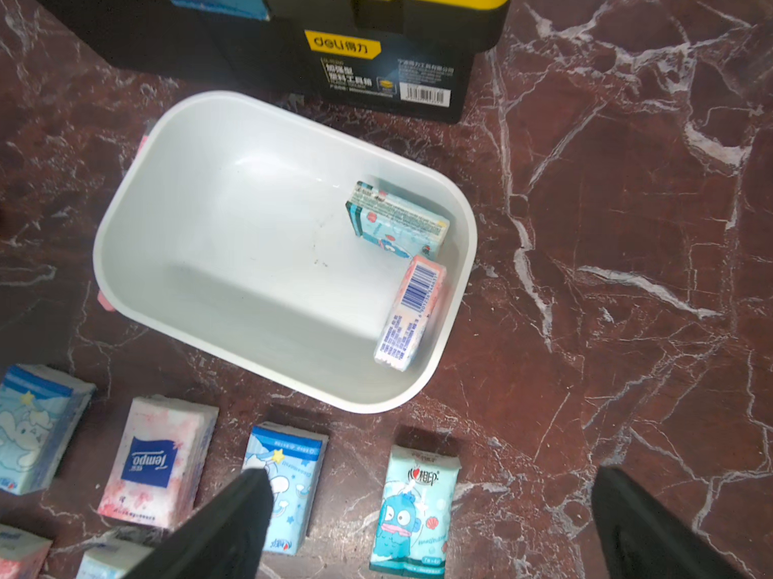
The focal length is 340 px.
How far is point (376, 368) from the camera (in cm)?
26.3
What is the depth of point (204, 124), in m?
0.261
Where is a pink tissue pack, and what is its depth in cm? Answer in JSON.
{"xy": [149, 494], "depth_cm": 23.9}
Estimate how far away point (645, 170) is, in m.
0.324
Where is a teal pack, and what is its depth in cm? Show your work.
Location: (420, 478)
Opposite edges: (381, 507), (450, 519)
Size in pixels = sqrt((450 - 381)**2 + (519 - 507)**2) = 70 px
Real size ~ 5.0 cm
Distance from the camera = focal length * real size / size in pixels = 340 * 5.0 / 70 = 24.3 cm
